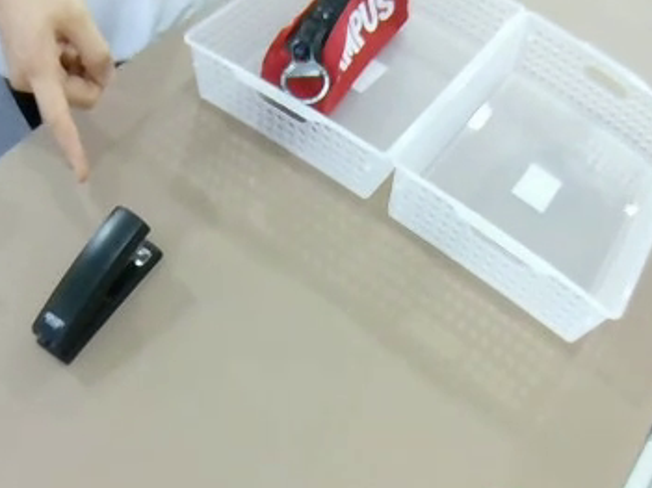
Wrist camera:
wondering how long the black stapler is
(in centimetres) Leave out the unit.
11.7
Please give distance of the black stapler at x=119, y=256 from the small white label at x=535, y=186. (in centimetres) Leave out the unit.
39.1
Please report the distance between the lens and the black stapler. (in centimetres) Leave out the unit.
48.4
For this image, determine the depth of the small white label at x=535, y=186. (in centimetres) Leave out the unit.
58.3
